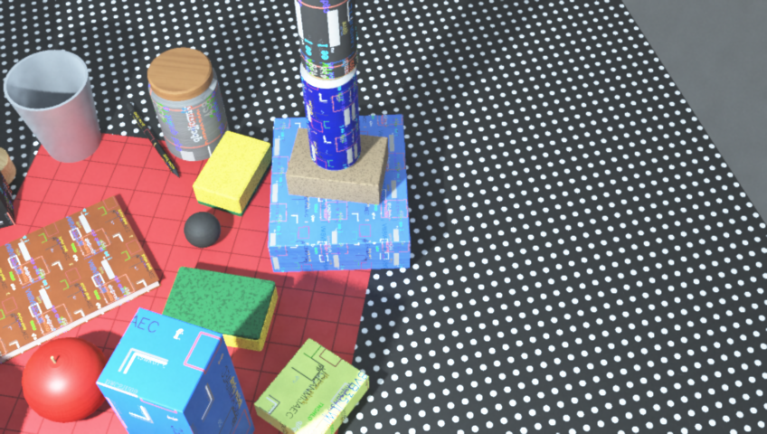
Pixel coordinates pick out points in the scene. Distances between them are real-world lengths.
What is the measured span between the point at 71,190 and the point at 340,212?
326 mm

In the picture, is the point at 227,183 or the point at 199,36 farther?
the point at 199,36

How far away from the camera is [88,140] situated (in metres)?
1.060

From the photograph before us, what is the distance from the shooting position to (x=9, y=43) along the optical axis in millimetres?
1192

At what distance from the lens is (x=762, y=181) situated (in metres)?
2.067

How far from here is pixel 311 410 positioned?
867 mm

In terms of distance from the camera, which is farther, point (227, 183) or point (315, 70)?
point (227, 183)

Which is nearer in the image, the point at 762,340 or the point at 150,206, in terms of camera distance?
the point at 762,340

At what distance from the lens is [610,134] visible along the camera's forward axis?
109.2cm

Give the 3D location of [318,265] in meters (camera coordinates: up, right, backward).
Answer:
(-0.052, -0.069, -0.978)

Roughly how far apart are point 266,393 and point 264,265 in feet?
0.542

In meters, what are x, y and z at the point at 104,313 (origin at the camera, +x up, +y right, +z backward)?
(-0.101, -0.293, -0.961)

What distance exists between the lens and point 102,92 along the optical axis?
114.1 cm

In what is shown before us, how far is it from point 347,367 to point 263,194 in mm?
253

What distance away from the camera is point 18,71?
102.4 centimetres

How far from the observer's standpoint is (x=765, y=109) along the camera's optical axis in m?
2.188

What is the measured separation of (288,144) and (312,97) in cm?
16.6
